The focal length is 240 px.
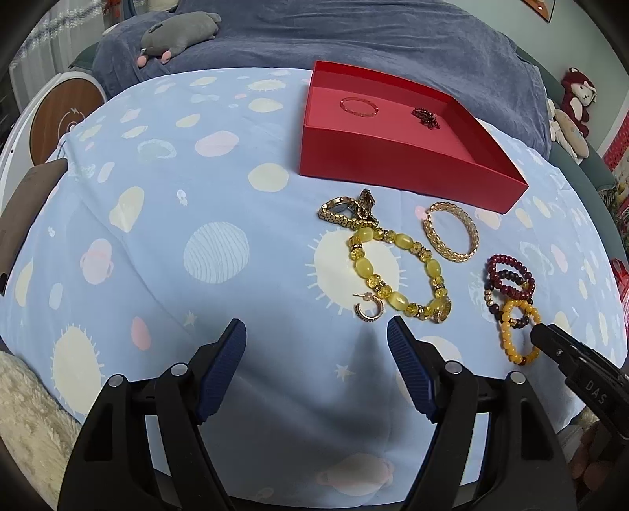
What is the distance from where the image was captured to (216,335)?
12.4 cm

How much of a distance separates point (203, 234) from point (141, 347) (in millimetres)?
88

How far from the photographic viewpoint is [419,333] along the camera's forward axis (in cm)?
13.9

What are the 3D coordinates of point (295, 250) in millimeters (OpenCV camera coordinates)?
(-13, -3, 160)

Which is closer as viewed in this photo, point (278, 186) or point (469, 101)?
point (278, 186)

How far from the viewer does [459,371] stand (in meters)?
0.067

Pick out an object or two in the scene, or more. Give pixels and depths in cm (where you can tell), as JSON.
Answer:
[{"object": "gold cuff", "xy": [450, 232], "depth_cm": 18.8}, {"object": "shaggy cream rug", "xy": [28, 424]}, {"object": "orange bead bracelet", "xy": [516, 334]}, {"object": "red box", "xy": [397, 165], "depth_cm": 18.1}, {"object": "gold earring", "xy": [368, 309], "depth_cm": 14.4}, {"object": "dark blue blanket", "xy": [354, 35]}]

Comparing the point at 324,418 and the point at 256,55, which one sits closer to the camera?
the point at 324,418

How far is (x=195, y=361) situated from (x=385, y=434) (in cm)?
10.7

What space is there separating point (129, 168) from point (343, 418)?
28.7cm

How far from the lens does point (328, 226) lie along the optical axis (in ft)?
0.571

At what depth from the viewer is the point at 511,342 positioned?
132mm

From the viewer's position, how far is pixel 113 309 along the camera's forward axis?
0.374ft

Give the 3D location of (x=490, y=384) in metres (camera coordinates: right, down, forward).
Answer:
(0.066, 0.049, 0.063)

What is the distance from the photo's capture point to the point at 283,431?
0.328 ft

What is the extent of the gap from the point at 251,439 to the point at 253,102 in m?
0.355

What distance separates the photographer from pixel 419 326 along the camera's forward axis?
142 mm

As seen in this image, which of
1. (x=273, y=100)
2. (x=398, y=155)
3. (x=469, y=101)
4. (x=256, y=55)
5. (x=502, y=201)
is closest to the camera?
(x=398, y=155)
